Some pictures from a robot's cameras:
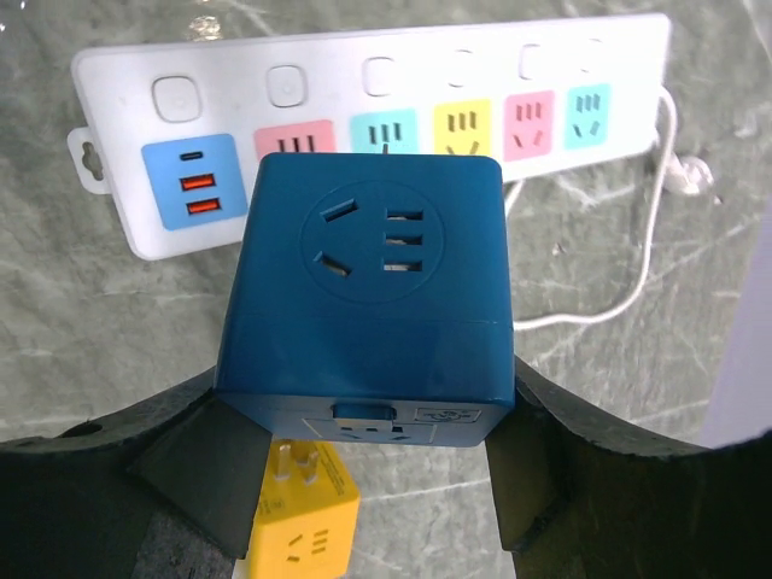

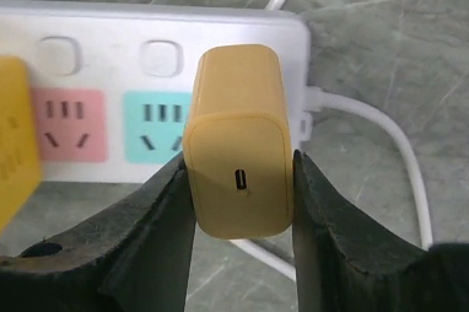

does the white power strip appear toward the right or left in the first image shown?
left
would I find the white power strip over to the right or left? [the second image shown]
left
